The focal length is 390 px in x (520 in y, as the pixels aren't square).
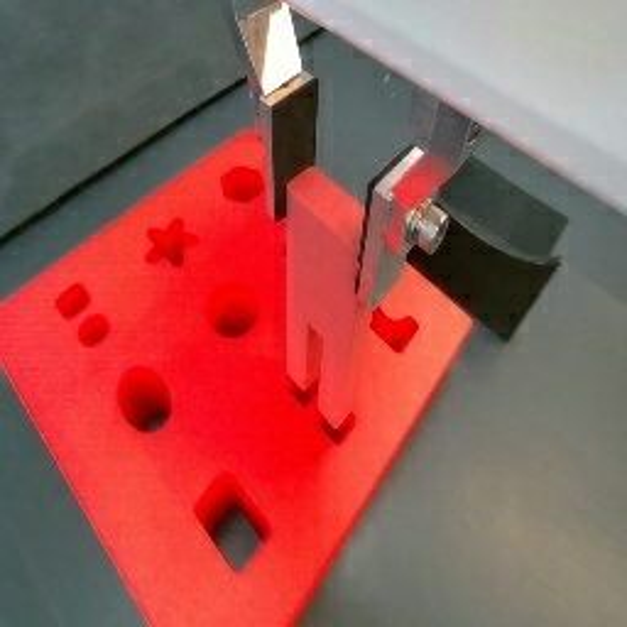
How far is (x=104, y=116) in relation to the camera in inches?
14.67

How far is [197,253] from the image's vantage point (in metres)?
0.270

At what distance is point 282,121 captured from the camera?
0.429 feet

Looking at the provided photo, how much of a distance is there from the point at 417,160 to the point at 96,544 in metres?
0.242

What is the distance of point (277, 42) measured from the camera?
124mm

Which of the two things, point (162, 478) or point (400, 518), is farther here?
point (400, 518)

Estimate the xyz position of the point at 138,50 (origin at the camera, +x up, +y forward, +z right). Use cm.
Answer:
(20.3, 38.6, -17.0)

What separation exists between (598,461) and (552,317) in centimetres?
9.8

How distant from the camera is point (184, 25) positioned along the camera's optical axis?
410 mm

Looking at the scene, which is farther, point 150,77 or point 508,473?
point 150,77

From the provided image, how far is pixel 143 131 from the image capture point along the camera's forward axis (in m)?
0.397

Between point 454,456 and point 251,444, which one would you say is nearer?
point 251,444

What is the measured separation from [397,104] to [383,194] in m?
0.408

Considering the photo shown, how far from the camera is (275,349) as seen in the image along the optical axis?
0.241m

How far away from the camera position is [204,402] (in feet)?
0.725

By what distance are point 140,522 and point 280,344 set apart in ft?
0.348

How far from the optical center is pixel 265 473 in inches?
8.09

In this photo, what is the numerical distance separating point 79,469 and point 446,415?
0.238m

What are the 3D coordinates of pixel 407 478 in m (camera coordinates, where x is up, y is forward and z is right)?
(-0.083, 0.259, 0.069)

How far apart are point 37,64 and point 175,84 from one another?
12.4cm

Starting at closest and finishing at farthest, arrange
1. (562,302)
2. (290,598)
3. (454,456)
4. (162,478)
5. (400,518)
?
(290,598) → (162,478) → (400,518) → (454,456) → (562,302)

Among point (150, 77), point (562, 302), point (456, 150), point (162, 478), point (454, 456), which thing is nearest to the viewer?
point (456, 150)

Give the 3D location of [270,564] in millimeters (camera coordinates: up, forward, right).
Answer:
(-91, 186, -17)
